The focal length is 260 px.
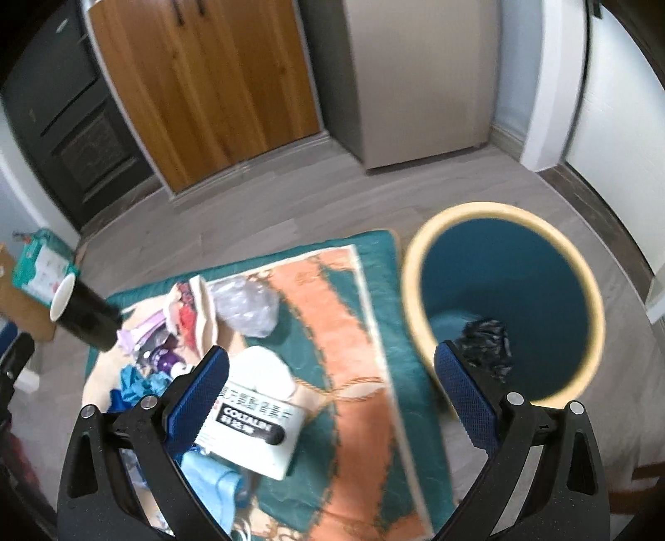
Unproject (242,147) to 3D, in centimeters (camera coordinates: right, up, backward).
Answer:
(-30.7, 43.3, -75.2)

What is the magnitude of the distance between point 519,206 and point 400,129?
437mm

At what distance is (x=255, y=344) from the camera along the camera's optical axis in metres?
0.258

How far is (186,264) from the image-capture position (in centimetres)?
67.6

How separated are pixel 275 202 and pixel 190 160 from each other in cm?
34.8

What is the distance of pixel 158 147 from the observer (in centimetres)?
61.5

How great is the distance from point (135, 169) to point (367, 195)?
4.137 feet

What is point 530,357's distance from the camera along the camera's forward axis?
306mm

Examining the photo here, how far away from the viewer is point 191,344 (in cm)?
24.6

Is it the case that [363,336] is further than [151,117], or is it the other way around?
[151,117]

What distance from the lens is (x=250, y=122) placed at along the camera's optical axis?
695 millimetres

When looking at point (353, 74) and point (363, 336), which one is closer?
point (363, 336)

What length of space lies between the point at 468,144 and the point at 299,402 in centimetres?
97.1

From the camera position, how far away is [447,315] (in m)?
0.453

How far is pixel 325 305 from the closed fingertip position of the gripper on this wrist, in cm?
13.8

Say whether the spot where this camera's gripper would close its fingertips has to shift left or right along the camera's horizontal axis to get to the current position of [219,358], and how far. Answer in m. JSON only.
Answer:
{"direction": "left", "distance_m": 0.048}

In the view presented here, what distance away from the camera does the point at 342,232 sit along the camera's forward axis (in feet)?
2.109

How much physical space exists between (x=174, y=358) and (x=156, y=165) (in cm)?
75.1

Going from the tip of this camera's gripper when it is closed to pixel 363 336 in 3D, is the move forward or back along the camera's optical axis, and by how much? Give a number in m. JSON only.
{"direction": "forward", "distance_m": 0.110}

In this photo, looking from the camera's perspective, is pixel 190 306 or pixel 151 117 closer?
pixel 190 306

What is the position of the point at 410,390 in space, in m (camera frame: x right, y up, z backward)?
(0.069, -0.102, -0.202)

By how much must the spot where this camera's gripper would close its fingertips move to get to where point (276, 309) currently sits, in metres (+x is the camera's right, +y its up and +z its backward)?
(-0.053, 0.005, -0.102)

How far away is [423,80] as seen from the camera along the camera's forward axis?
53.0 cm

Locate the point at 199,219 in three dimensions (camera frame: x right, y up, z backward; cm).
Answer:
(-46.0, 19.3, -78.7)

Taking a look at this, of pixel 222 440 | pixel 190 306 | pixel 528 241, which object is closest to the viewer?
pixel 222 440

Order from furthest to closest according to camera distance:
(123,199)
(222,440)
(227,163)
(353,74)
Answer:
(123,199) > (227,163) > (353,74) > (222,440)

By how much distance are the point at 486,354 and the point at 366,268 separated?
291mm
